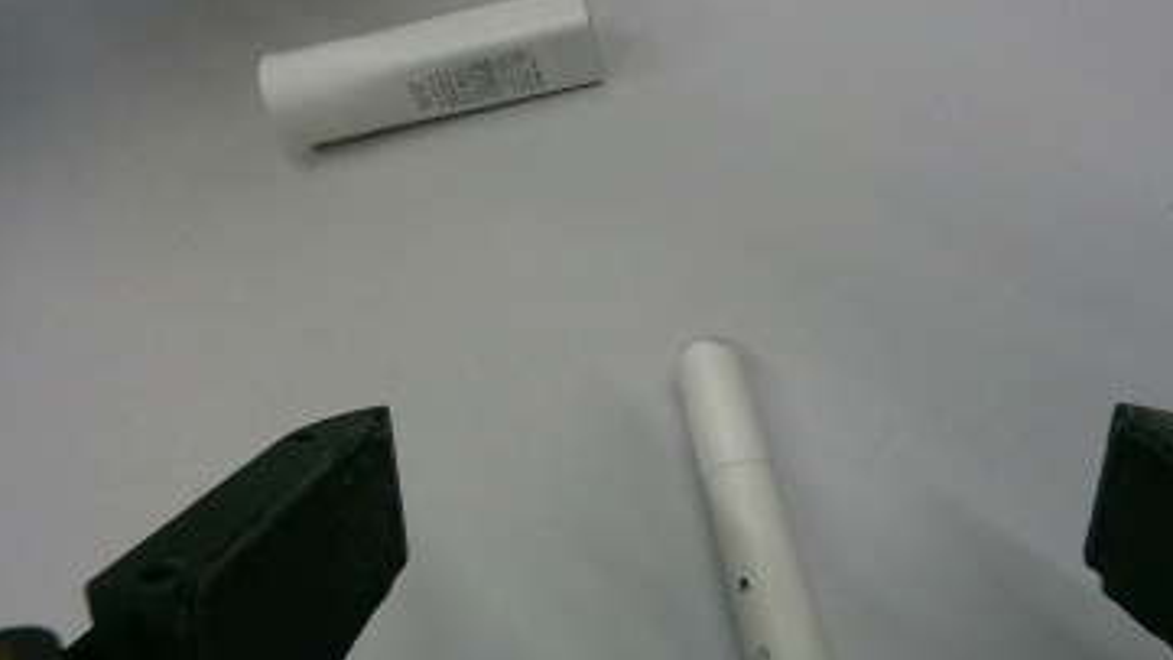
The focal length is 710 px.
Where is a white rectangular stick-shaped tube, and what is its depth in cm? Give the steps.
Pixel: (508, 50)
Endpoints: (268, 104), (589, 33)
Size in the image = sqrt((589 - 268)**2 + (104 - 33)**2) = 329 px
Real size ~ 8.7 cm
Depth = focal length * real size / size in the image = 710 * 8.7 / 329 = 18.8 cm
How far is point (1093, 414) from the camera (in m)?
0.128
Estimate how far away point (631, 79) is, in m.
0.195
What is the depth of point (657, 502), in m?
0.131
